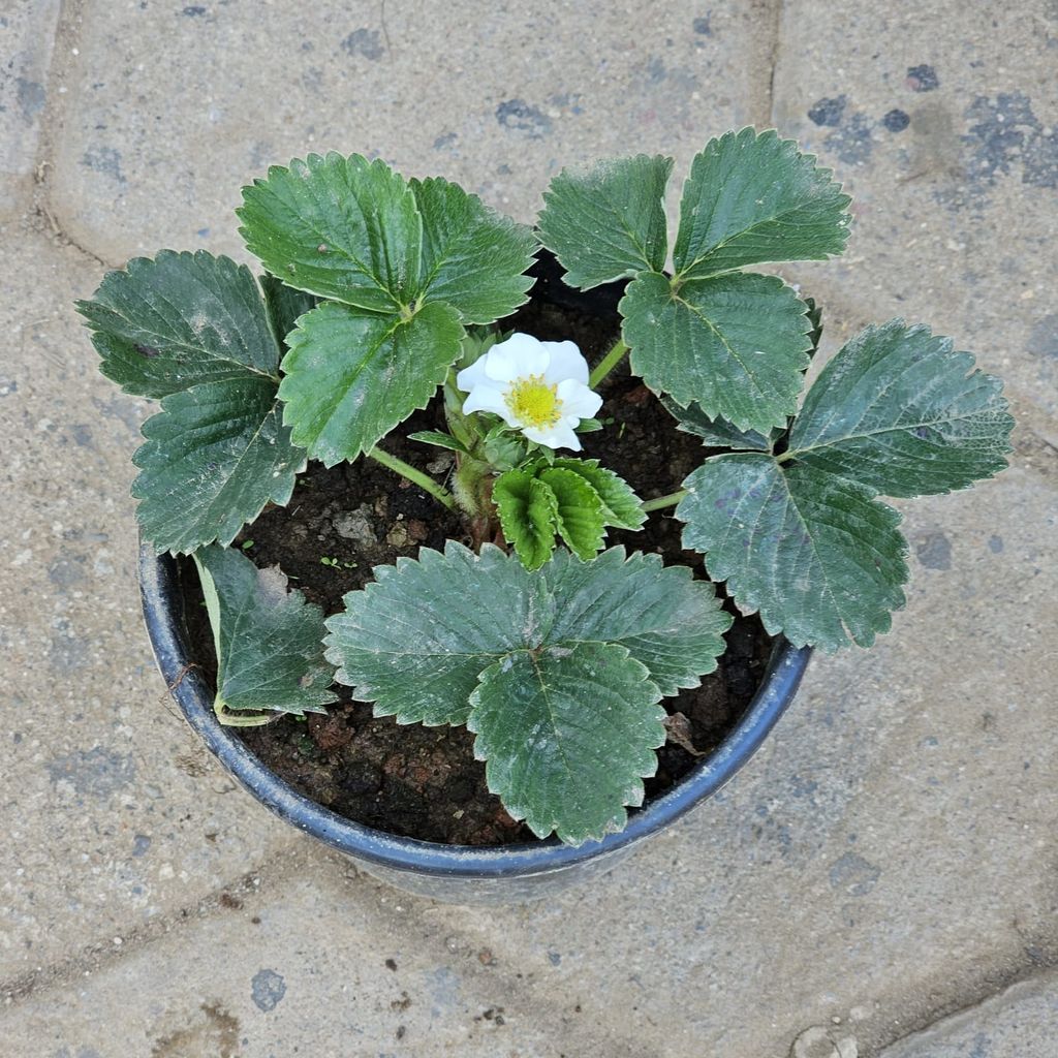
> What distance is the white strawberry flower at [532, 389] from the camera at (inches)? Answer in a sentence.
The white strawberry flower at [532, 389] appears at a camera distance of 15.5 in.
> From where this photo was taken, how far away is the surface at [712, 709] (inches)? Answer in a sentence.
In camera coordinates, the surface at [712, 709] has a depth of 17.9 in.
> Tell me the distance from the viewpoint to the green leaf at [548, 626]. I need it in inches. Answer in a sentence.
The green leaf at [548, 626] has a depth from the camera of 16.5 in.
